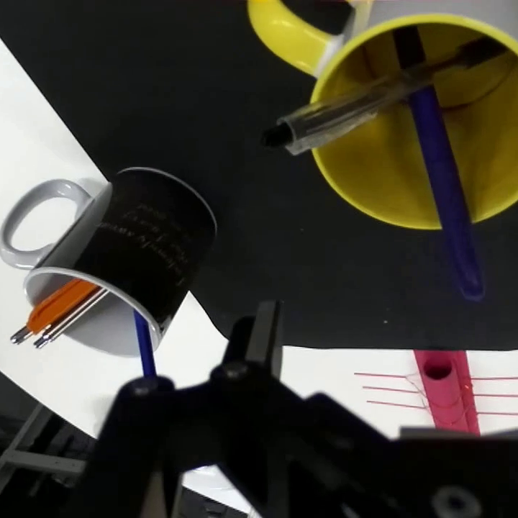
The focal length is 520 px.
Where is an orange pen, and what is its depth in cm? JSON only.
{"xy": [77, 290], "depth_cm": 32.3}
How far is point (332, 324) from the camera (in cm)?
44.2
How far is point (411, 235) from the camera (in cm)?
34.6
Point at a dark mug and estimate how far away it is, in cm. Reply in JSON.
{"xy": [134, 243], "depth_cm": 31.2}
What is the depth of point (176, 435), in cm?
10.6
